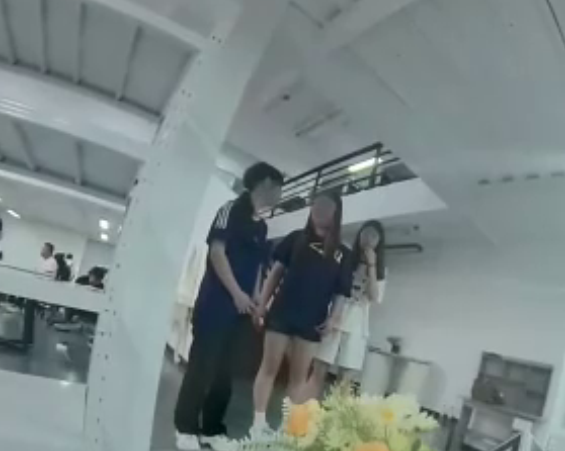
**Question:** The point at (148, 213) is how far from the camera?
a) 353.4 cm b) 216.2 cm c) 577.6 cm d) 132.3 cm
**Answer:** d) 132.3 cm

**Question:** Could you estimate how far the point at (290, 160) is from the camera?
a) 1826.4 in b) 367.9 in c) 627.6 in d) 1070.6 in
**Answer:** b) 367.9 in

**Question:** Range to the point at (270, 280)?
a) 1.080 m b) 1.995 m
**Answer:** b) 1.995 m

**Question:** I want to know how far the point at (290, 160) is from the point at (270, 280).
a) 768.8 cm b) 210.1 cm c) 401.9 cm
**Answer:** a) 768.8 cm

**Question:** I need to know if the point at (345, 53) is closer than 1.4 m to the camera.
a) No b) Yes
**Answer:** a) No

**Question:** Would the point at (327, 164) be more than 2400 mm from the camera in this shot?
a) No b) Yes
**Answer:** b) Yes

